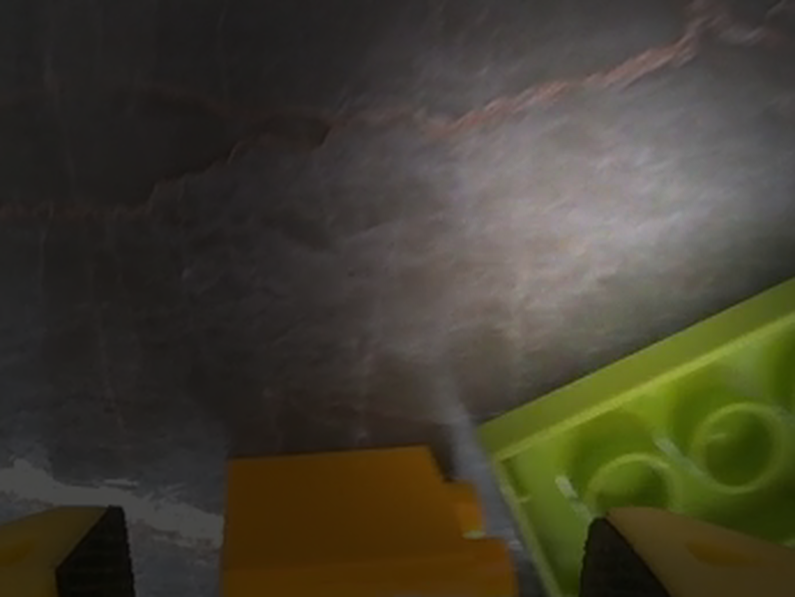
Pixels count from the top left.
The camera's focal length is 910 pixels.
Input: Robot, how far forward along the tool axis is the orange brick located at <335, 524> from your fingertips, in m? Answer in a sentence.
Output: To be level with the orange brick located at <335, 524>, the gripper must still advance 0.011 meters.
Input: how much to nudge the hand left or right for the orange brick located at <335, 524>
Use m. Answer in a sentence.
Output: In the left-right direction, the orange brick located at <335, 524> is displaced from the claw by 0.003 meters to the left.
